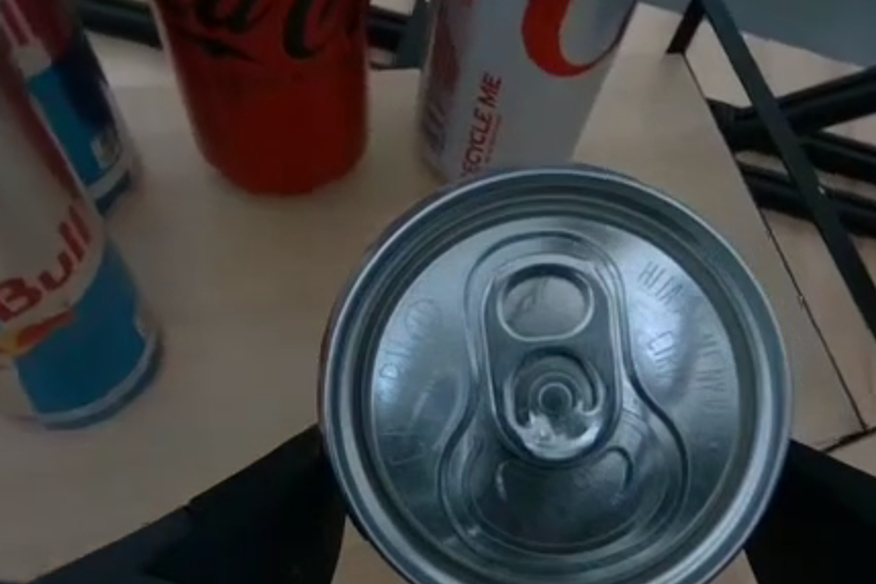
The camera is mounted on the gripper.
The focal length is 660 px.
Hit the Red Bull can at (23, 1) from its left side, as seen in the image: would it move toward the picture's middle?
Yes
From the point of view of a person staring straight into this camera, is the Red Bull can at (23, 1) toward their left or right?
Right
